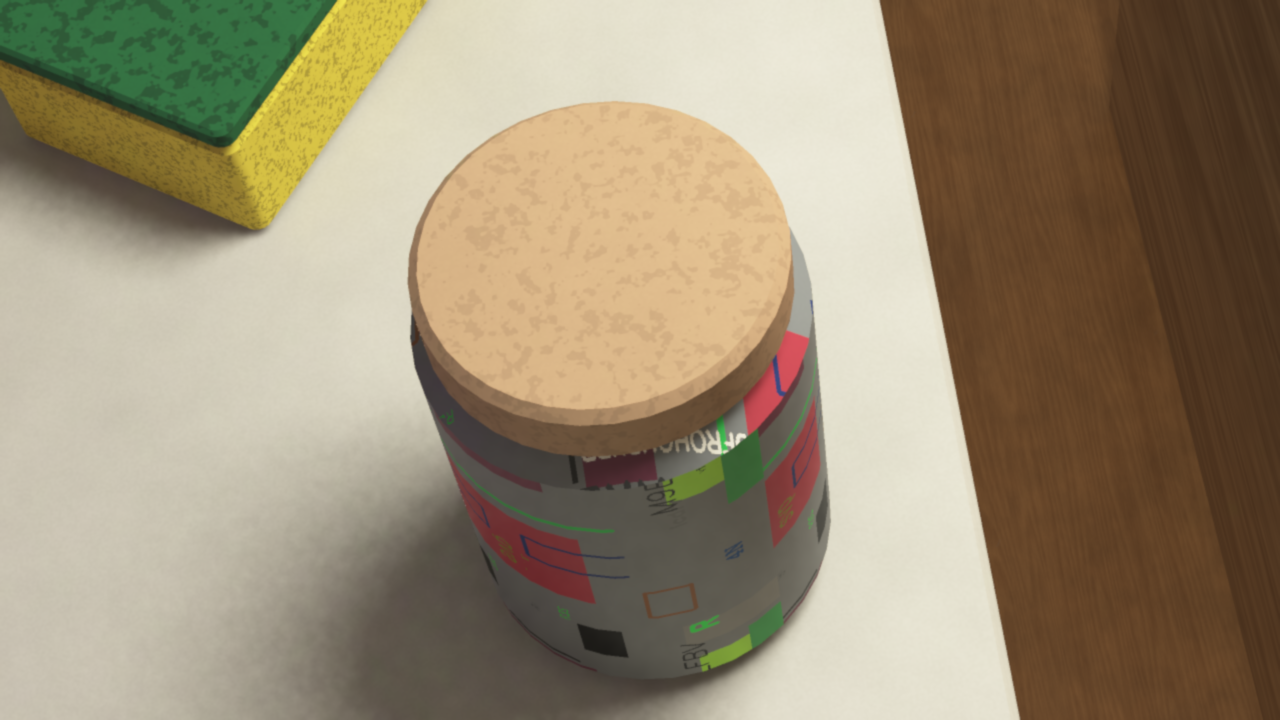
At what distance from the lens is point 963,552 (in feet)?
1.661

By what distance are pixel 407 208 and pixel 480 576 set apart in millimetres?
98

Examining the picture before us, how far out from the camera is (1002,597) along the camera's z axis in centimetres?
153.3

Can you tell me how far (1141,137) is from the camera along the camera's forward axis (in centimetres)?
160.5

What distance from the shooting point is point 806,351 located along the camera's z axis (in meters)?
0.433

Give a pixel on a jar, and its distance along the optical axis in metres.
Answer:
[626,384], 0.409 metres

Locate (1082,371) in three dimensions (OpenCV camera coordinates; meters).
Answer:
(0.293, 0.008, 1.610)

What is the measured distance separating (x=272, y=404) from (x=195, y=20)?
0.293 ft

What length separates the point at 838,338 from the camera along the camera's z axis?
0.536m

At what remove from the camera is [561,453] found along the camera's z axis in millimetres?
418

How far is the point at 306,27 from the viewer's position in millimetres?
548

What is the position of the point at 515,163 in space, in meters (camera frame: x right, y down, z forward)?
(-0.022, -0.035, 0.435)

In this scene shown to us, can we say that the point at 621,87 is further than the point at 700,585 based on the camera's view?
Yes

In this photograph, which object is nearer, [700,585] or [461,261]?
[461,261]

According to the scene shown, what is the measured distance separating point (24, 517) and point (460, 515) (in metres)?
0.098

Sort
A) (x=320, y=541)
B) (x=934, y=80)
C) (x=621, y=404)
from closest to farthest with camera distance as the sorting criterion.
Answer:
1. (x=621, y=404)
2. (x=320, y=541)
3. (x=934, y=80)

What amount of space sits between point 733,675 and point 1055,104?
1.279 meters

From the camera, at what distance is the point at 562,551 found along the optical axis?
0.447 m
